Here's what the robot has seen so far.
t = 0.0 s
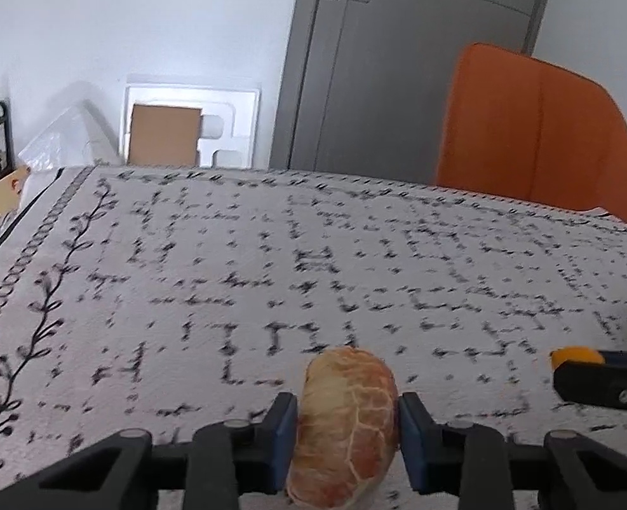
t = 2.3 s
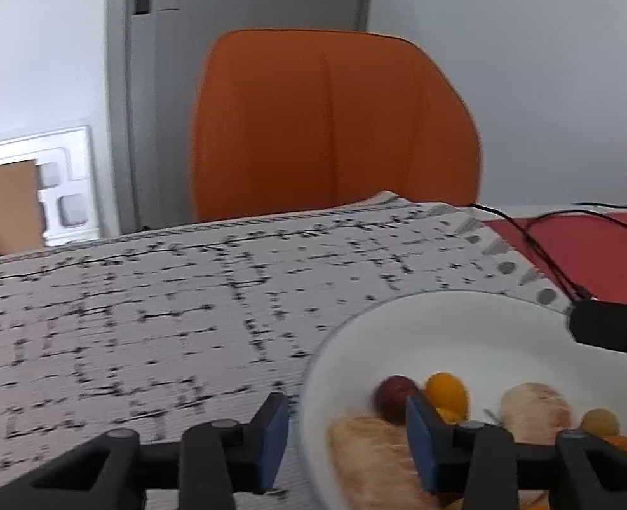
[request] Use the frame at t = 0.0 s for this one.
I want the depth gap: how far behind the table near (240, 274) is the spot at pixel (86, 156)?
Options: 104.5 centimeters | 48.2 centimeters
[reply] 104.5 centimeters
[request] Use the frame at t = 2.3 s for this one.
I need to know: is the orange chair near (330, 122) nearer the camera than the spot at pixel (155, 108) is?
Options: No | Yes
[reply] Yes
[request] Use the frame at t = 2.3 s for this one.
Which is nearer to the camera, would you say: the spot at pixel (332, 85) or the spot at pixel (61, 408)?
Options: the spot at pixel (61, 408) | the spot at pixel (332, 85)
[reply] the spot at pixel (61, 408)
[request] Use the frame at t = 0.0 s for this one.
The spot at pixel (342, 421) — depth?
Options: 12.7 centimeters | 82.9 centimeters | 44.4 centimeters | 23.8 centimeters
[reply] 12.7 centimeters
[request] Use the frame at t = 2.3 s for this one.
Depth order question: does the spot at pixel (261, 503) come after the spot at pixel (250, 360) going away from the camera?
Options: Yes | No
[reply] No
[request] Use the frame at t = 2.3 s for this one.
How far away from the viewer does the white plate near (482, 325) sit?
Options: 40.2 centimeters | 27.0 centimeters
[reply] 27.0 centimeters
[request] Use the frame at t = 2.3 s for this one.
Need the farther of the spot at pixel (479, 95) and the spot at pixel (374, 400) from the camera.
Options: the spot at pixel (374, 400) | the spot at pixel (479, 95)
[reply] the spot at pixel (479, 95)
